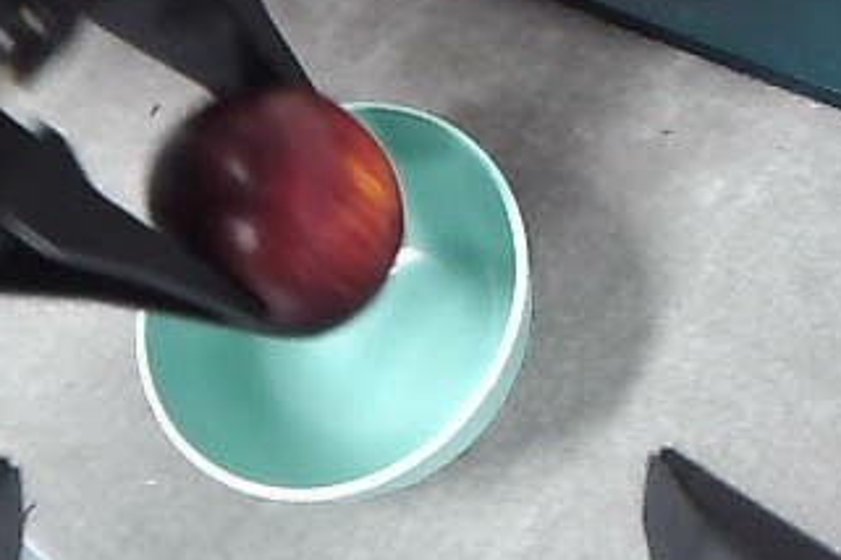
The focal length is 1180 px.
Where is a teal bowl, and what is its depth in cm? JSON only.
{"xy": [355, 409], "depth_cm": 36.5}
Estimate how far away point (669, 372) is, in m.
0.340
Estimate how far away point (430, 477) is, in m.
0.355
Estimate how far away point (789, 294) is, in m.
0.335
